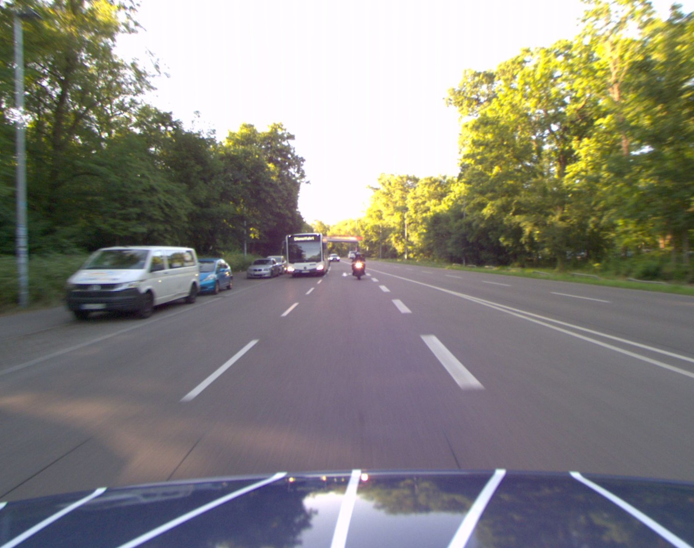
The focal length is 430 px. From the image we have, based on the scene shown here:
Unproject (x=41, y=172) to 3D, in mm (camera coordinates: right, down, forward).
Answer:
(-14277, -4785, 20109)

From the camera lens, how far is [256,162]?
32.5 meters

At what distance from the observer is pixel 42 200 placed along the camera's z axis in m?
20.3

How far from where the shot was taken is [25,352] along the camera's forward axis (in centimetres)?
816

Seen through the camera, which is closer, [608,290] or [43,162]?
[608,290]

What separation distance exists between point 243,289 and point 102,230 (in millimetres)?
9216

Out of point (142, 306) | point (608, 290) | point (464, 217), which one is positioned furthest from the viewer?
point (464, 217)

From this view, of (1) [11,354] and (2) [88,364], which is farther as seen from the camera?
(1) [11,354]

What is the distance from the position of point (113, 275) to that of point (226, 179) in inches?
785

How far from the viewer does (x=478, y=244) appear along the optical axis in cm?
4054

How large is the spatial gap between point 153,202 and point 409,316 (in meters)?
15.6

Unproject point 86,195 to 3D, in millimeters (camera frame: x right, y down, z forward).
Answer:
(-13531, -4103, 22318)

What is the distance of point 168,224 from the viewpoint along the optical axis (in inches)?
902

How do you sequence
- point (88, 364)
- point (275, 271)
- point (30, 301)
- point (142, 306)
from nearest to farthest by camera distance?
point (88, 364) → point (142, 306) → point (30, 301) → point (275, 271)

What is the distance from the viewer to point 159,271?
11.6 metres

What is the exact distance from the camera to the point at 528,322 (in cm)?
936

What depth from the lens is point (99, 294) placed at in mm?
10647

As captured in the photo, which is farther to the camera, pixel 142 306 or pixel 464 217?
pixel 464 217

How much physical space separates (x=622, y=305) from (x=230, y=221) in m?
27.3

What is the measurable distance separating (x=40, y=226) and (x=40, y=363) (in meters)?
12.8

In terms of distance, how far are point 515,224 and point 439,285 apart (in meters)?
16.6

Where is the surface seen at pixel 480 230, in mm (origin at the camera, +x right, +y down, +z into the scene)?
(12098, -3982, 37904)

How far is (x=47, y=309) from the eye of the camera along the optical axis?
13390 mm
